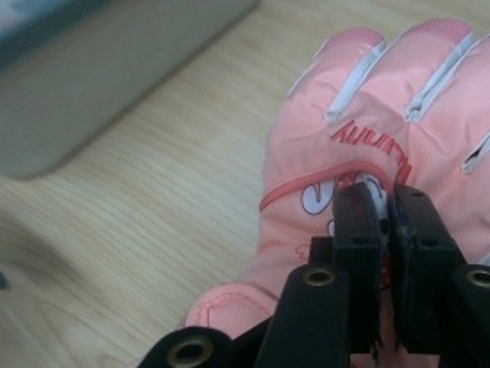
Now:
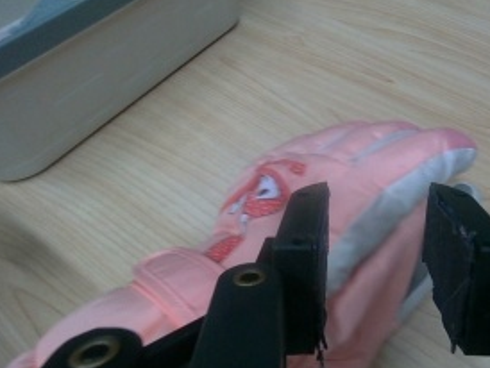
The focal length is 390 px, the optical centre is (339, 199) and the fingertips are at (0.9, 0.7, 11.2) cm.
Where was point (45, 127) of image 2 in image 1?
[61, 119]
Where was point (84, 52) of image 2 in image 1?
[103, 35]
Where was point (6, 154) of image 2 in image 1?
[19, 149]
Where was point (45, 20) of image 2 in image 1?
out of view
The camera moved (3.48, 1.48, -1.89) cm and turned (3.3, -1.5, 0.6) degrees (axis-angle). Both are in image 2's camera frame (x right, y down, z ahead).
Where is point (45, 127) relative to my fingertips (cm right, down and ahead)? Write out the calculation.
Same point in image 1: (61, 119)
Lens distortion: small
With the camera's turn undone = (61, 119) rotated by (-3.3, 1.5, -0.6) degrees = (78, 146)
Disparity in x = 78 − 45 = 33 px
Pixels from centre = 78 − 339 = -261 px
Depth = (focal length × move right − pixels from centre × move ahead) / disparity = (390 × 3.48 − (-261) × (-1.89)) / 33 = (1357.2 − 493.29) / 33 = 863.91 / 33 = 26.2 cm
Right of the camera ≈ -19.9 cm
Down from the camera ≈ -4.9 cm
Offset = (right, down, depth) − fingertips = (-19.9, -4.9, 26.2) − (0.9, 0.7, 11.2) = (-20.8, -5.6, 15.0) cm
Between the fingers? no
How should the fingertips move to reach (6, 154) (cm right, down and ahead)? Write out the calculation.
Same point in image 1: (19, 149)
Lens distortion: small
With the camera's turn undone = (19, 149) rotated by (-3.3, 1.5, -0.6) degrees = (37, 176)
Disparity in x = 37 − 6 = 31 px
Pixels from centre = 37 − 339 = -302 px
Depth = (focal length × move right − pixels from centre × move ahead) / disparity = (390 × 3.48 − (-302) × (-1.89)) / 31 = (1357.2 − 570.78) / 31 = 786.42 / 31 = 25.4 cm
Right of the camera ≈ -21.9 cm
Down from the camera ≈ -3.0 cm
Offset = (right, down, depth) − fingertips = (-21.9, -3.0, 25.4) − (0.9, 0.7, 11.2) = (-22.8, -3.7, 14.2) cm
Between the fingers? no
